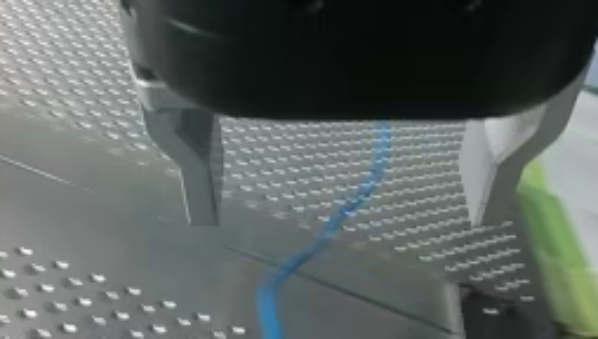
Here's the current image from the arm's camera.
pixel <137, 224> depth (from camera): 43.1cm.
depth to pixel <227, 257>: 43.6cm.
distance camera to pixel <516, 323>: 48.6cm.
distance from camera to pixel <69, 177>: 44.4cm.
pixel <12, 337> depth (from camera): 33.0cm.
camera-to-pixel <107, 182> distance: 45.4cm.
